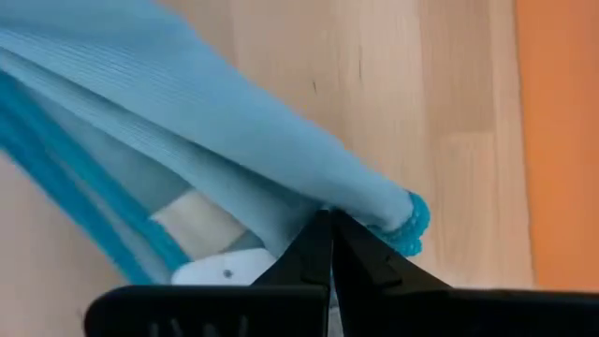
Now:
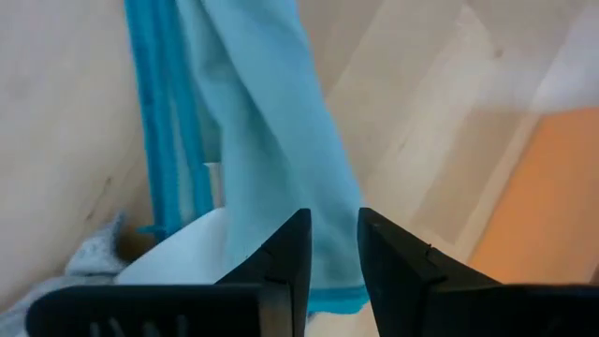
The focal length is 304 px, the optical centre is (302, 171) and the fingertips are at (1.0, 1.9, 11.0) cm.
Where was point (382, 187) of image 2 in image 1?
[366, 124]
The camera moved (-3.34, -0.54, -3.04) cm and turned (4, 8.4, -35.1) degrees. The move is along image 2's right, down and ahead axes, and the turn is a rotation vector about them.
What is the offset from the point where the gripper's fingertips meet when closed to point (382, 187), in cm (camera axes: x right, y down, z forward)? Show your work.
Match in image 1: (366, 124)
Lens distortion: small
Corrected for the turn = (366, 124) rotated by (-4, -8.4, 35.1) degrees = (332, 176)
Parallax in x = 332 - 382 = -50 px
Pixels from centre = 332 - 302 = 30 px
Depth = (focal length * move right - pixels from centre * move ahead) / parallax = (304 * (-3.34) - 30 * (-3.04)) / (-50) = (-1015.36 - (-91.2)) / (-50) = -924.16 / (-50) = 18.5 cm
Right of the camera = (x - centre x) * depth / focal length = (382 - 302) * 18.5 / 304 = 4.9 cm
Down from the camera = (y - centre y) * depth / focal length = (187 - 171) * 18.5 / 304 = 1.0 cm
Offset = (right, down, depth) - fingertips = (4.9, 1.0, 18.5) - (1.0, 1.9, 11.0) = (3.9, -0.9, 7.5) cm
Between the fingers? no
